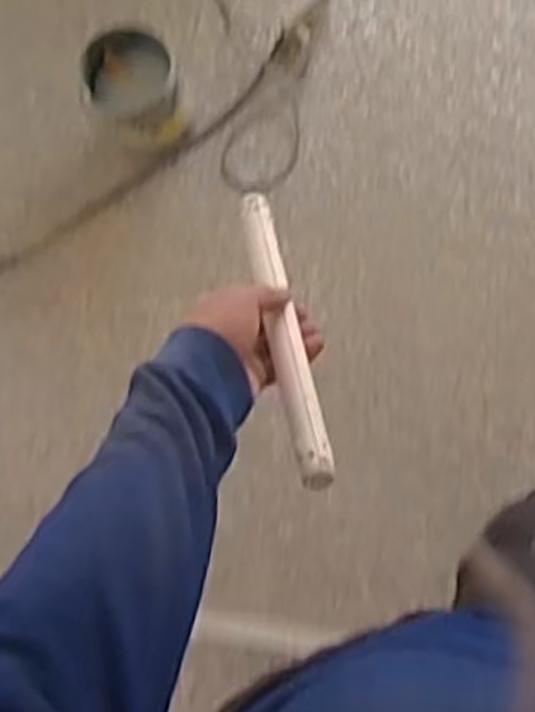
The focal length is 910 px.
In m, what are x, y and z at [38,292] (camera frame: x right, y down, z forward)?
(-0.417, -0.122, 1.729)

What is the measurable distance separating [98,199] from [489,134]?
0.748 m

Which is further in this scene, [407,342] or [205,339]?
[407,342]

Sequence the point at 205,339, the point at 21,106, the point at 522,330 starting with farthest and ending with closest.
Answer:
the point at 21,106 > the point at 522,330 > the point at 205,339

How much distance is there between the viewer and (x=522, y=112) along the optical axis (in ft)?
5.374

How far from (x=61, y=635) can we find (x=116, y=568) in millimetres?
36

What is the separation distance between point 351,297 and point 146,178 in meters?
0.453

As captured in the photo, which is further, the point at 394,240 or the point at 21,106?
the point at 21,106

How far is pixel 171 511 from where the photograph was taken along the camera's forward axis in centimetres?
51.0

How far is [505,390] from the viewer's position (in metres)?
1.588

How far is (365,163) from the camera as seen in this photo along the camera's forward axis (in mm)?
1670

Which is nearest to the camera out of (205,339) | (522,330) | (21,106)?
(205,339)

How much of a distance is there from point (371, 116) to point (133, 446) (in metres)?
1.289

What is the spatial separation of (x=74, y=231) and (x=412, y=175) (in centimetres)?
64.1

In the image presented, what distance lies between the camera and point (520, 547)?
78.0 cm

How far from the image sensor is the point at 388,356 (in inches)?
63.91

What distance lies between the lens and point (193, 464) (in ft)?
1.776

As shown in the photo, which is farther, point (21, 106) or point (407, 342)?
point (21, 106)

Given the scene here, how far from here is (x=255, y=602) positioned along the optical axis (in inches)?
62.98

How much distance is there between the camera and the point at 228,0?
176.6 centimetres

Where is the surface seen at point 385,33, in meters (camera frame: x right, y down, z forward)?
(0.226, -0.625, 1.681)

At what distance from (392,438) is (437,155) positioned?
0.528 meters

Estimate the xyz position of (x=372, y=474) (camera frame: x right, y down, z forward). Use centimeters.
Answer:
(18.6, 20.2, 161.0)
